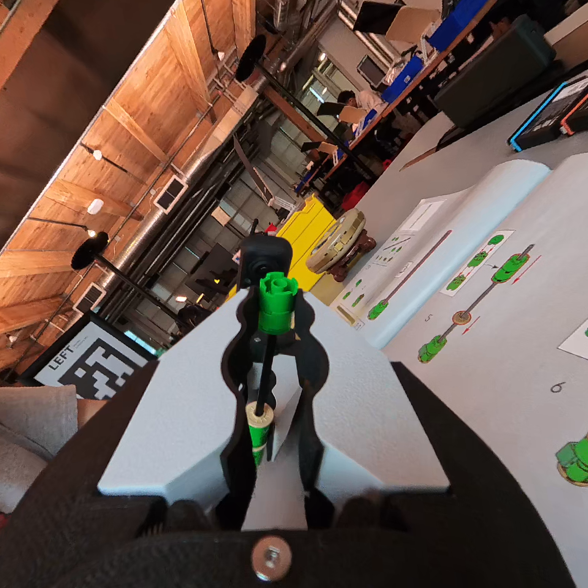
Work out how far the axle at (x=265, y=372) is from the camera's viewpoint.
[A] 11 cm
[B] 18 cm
[B]

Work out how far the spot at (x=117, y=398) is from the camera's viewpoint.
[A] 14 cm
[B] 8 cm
[B]

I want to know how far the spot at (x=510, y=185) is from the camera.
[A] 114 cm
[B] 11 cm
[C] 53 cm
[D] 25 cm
[D]

